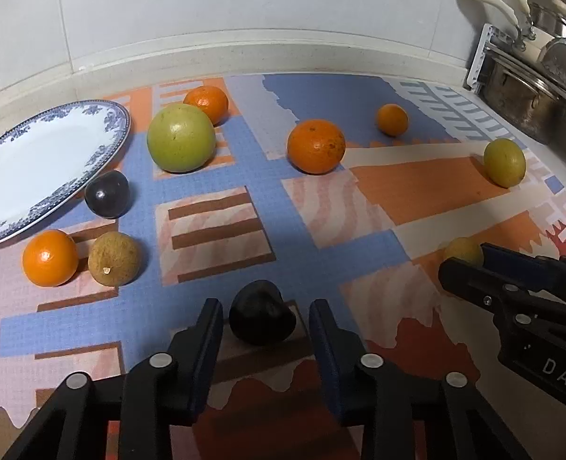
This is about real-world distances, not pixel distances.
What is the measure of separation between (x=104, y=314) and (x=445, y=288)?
0.586 ft

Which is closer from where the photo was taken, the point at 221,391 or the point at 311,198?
the point at 221,391

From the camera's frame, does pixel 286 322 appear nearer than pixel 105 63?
Yes

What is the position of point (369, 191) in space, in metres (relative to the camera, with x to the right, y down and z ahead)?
(0.061, -0.027, 0.198)

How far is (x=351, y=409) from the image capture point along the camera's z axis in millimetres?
63

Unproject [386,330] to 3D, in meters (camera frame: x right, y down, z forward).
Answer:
(0.051, 0.049, 0.130)

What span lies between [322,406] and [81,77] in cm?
40.2

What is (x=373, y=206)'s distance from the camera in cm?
18.8

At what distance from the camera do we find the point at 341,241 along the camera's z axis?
0.165 m

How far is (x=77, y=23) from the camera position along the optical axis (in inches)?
8.32

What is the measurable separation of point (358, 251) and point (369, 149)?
117 millimetres

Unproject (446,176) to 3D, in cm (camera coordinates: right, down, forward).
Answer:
(14.7, -4.8, 22.8)

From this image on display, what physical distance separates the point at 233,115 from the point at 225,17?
0.166 meters

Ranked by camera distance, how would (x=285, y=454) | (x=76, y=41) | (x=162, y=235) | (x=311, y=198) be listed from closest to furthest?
(x=285, y=454) < (x=162, y=235) < (x=311, y=198) < (x=76, y=41)

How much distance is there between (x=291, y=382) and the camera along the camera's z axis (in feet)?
0.364

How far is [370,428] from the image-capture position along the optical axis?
0.055 meters

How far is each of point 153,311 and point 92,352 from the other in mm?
38

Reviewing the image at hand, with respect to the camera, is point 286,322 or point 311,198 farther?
point 311,198

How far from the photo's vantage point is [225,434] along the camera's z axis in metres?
0.093

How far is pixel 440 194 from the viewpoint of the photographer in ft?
0.684

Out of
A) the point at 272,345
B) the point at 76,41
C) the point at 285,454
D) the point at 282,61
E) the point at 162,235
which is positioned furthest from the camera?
the point at 282,61

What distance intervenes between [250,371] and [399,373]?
0.217ft

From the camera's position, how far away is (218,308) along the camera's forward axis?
0.356 feet
